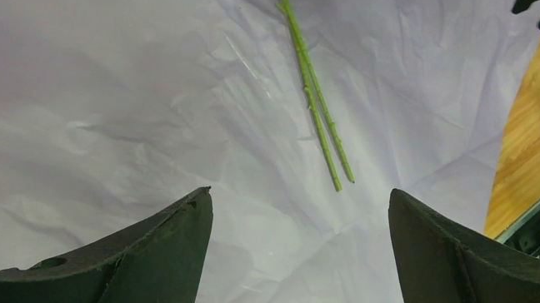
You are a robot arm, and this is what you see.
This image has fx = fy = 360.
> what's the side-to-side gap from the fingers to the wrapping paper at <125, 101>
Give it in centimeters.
For the wrapping paper at <125, 101>: 13.7 cm to the left.
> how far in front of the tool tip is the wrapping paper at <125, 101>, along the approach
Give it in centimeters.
I'd say 12.6 cm.
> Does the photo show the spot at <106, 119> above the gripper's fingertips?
Yes.
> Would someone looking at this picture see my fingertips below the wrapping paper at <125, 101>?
Yes.
